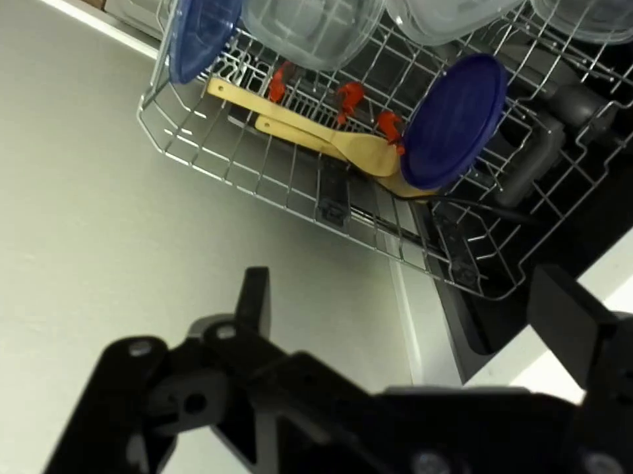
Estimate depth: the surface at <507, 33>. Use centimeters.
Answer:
61.7 cm
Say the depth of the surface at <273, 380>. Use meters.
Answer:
0.090 m
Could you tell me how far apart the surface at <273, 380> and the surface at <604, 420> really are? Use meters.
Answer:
0.056 m
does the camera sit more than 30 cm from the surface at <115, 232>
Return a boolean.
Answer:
true
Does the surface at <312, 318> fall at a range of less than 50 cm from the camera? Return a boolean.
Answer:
false
